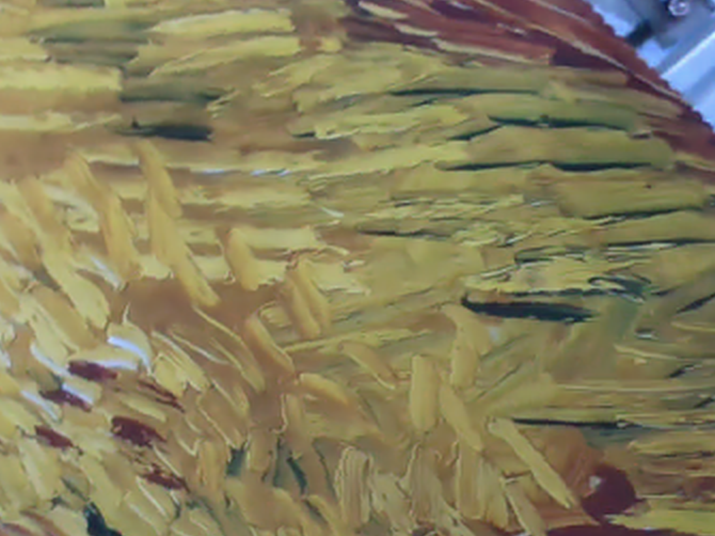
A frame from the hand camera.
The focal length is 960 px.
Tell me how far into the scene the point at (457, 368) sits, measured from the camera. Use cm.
49.0 centimetres.

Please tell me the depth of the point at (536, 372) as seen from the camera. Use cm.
49.3 centimetres.

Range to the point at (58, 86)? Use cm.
47.2 centimetres.

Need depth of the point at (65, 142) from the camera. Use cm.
47.3 centimetres.

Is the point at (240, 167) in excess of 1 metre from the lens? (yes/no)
No.

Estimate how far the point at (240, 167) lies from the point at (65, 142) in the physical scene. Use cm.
8.9 centimetres.

